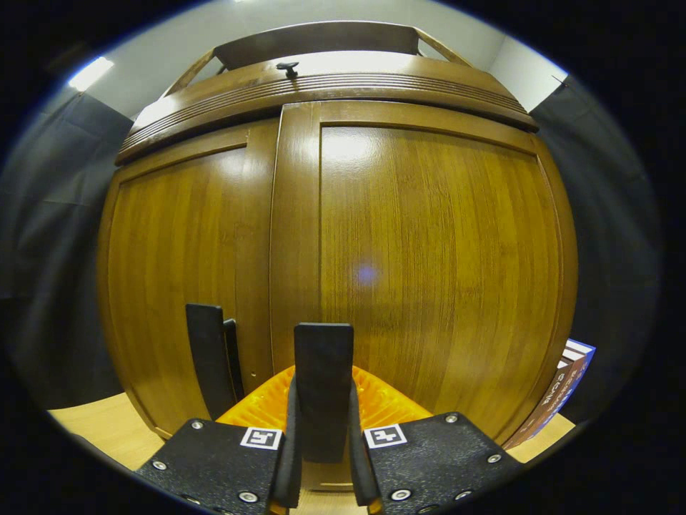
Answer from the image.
3D distance between the spot at pixel (141, 326) and the spot at pixel (258, 386) = 6.5 inches
the spot at pixel (258, 386) depth estimate = 6.4 inches
Euclidean the spot at pixel (329, 232)–the spot at pixel (244, 139) = 5.6 inches
the spot at pixel (171, 126) camera depth = 7.2 inches
depth of the spot at pixel (244, 139) = 7.2 inches
